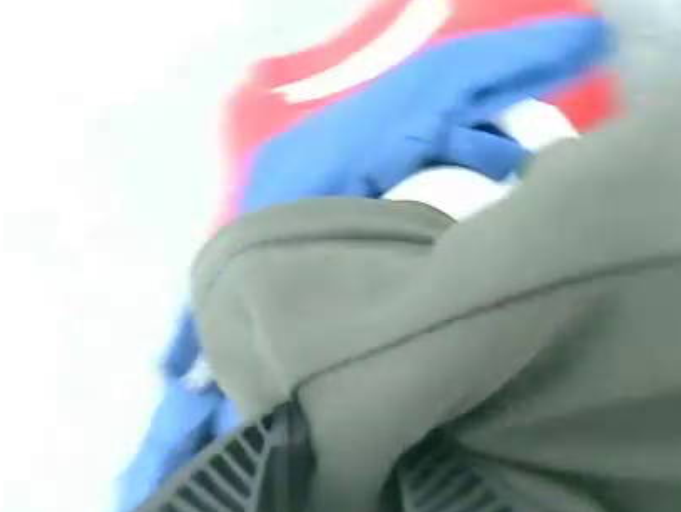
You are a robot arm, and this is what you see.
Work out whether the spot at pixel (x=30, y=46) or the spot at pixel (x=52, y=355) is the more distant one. The spot at pixel (x=30, y=46).
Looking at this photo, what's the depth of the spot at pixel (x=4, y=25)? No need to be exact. 51 cm.
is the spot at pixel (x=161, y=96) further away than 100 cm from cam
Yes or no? No.
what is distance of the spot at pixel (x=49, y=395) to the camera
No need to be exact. 42 cm.
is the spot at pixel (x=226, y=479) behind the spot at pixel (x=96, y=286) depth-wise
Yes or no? No.
